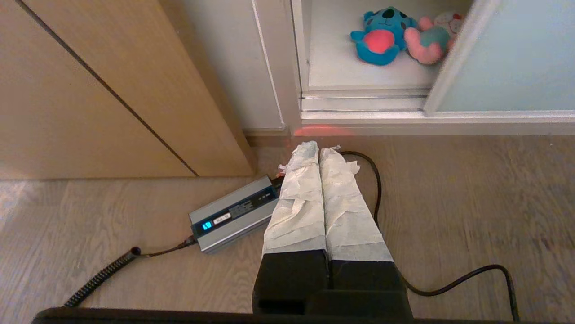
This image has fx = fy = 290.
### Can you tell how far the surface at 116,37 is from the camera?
Looks like 0.377 meters.

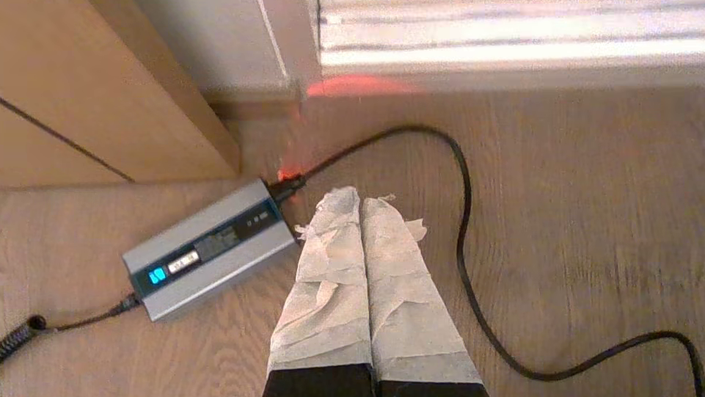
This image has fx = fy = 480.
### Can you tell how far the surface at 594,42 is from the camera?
Looks like 0.674 meters.

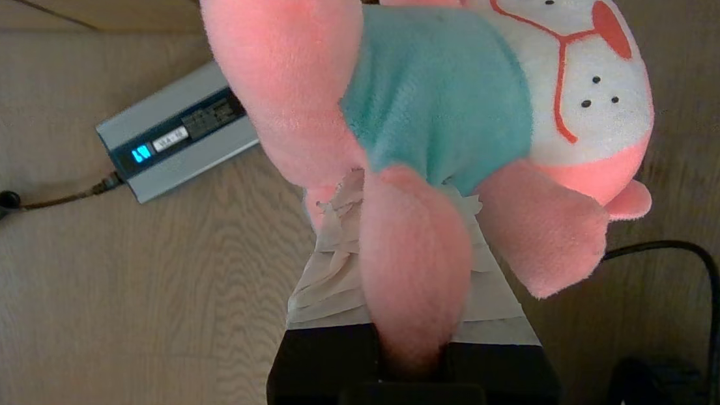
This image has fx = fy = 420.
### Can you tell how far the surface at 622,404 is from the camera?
Looks like 0.549 meters.

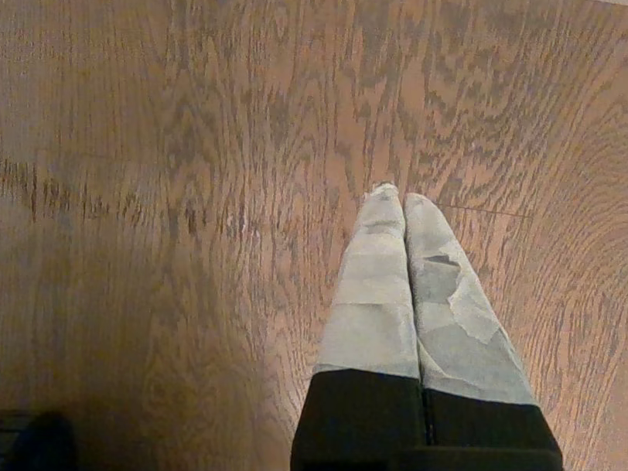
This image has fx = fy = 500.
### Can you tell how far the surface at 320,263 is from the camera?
Looks like 0.546 meters.

